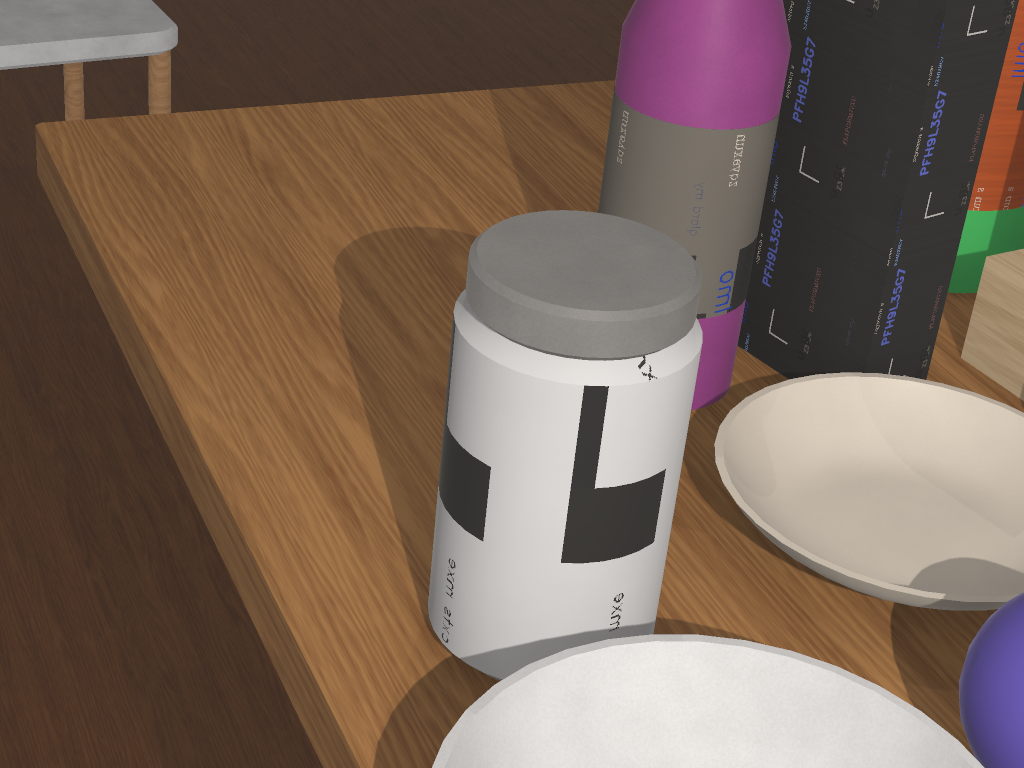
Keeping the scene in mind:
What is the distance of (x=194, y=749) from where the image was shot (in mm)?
1817

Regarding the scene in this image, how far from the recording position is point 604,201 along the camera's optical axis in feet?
2.171

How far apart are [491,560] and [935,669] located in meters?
0.152

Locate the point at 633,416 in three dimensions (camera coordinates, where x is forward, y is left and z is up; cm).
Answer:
(48.5, -3.3, -0.9)

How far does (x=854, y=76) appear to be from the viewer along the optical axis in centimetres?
64.4

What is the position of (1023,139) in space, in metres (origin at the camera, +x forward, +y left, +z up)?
(0.758, -0.215, 0.103)

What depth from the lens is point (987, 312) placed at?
72.2 cm

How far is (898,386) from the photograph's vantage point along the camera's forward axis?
0.668 m

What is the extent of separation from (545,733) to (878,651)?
0.448 feet

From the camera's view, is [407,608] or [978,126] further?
[978,126]

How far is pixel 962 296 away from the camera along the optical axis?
31.08 inches

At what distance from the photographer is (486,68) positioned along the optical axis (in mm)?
3534

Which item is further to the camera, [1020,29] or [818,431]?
[1020,29]

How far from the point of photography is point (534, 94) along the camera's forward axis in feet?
3.109

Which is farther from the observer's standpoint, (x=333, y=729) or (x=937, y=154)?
(x=937, y=154)

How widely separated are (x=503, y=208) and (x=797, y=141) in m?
0.185

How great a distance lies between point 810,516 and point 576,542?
0.147m
